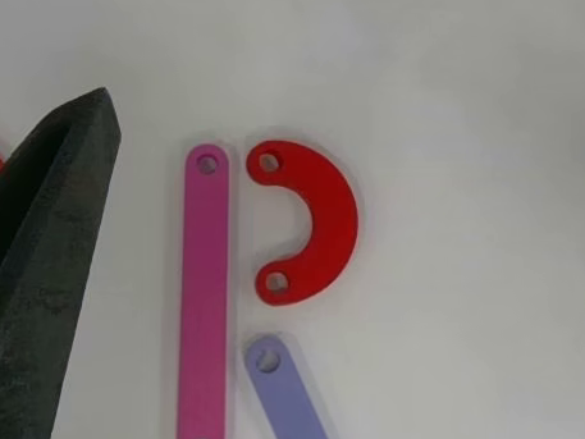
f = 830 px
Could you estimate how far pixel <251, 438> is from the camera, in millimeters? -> I'd say 338 mm.
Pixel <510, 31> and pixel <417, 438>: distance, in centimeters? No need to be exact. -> Around 19 cm.
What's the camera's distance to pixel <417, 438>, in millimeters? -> I'd estimate 345 mm.
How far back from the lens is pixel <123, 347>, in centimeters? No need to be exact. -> 34 cm from the camera.
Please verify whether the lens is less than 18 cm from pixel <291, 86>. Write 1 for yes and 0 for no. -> 0
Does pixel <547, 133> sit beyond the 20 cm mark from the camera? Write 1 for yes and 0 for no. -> 1
